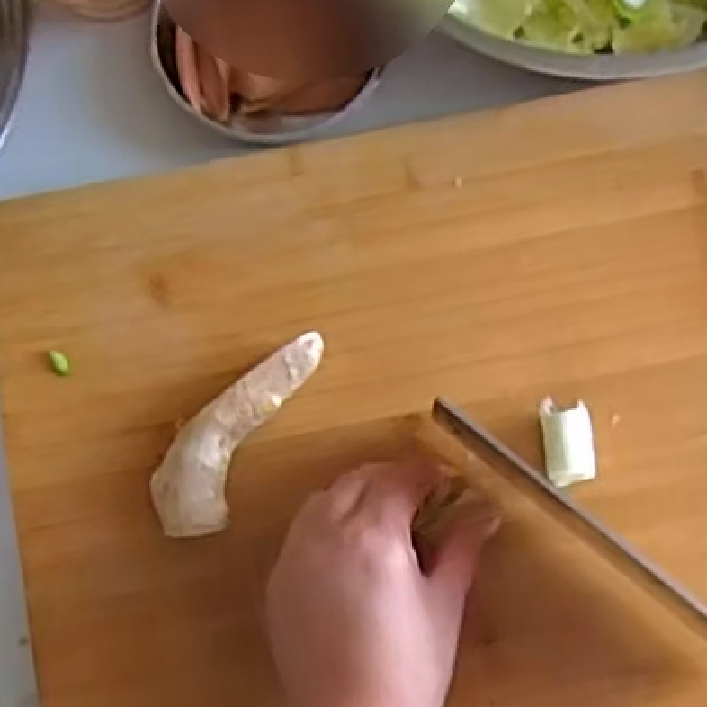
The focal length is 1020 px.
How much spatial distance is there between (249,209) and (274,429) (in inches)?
4.49

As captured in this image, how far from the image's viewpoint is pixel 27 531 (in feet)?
1.608

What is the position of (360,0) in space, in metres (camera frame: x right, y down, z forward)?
(0.004, -0.185, 0.535)

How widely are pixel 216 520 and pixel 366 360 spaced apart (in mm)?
106

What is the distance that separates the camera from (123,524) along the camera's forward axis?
49.0 cm

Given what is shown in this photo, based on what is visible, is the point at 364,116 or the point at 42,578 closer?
the point at 42,578

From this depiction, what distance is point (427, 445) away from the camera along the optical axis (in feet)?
1.616

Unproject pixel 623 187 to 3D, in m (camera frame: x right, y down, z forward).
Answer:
(0.139, -0.085, 0.521)

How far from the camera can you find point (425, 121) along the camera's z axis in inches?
21.10

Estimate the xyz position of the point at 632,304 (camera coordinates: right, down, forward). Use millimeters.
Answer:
(139, -24, 504)

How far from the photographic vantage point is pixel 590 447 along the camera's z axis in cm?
47.9

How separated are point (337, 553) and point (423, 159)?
224 millimetres

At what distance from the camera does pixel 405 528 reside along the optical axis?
41.6 cm

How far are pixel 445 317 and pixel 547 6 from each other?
185mm

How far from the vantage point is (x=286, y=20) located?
1.753ft

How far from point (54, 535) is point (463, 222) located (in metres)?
0.255

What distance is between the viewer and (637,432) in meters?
0.494

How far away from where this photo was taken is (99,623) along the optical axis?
48.1 centimetres

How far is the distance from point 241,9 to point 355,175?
106 mm
